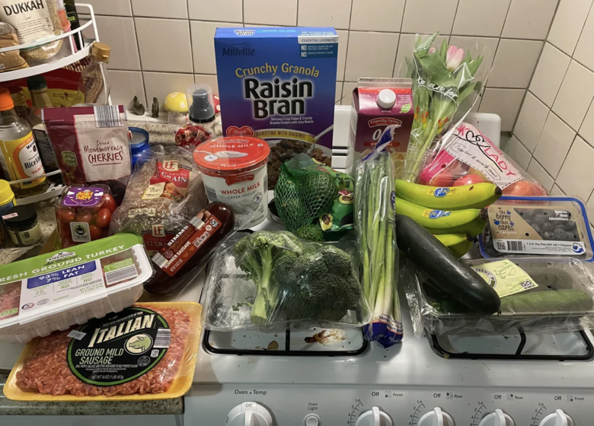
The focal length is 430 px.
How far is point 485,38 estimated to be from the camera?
3.39ft

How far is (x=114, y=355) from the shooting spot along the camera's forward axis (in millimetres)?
576

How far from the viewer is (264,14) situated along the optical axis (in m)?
0.99

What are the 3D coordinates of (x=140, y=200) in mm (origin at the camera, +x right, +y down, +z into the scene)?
(-277, -22, 753)

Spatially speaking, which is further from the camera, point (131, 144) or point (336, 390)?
point (131, 144)

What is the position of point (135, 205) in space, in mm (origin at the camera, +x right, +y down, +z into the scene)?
(-280, -12, 740)

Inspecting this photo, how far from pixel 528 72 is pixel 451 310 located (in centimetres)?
77

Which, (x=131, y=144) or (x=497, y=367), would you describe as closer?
(x=497, y=367)

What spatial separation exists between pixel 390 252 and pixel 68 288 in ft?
1.55

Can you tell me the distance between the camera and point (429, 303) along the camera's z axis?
0.63 meters

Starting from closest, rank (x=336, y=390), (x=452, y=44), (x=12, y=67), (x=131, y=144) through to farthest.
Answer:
(x=336, y=390)
(x=12, y=67)
(x=131, y=144)
(x=452, y=44)

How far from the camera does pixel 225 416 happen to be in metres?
0.59

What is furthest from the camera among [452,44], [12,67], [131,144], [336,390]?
[452,44]

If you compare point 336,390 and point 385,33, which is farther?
point 385,33

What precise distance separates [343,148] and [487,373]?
62 cm

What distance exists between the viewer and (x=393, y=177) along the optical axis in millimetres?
744

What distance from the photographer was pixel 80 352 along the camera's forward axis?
578 mm

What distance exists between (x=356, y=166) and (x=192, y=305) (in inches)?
16.0

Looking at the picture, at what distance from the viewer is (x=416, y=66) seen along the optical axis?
998mm

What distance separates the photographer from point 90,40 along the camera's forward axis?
36.3 inches

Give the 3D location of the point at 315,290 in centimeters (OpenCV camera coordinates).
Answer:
(3, 11, 60)

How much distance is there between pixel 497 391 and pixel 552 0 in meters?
0.88

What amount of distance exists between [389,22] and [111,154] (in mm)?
693
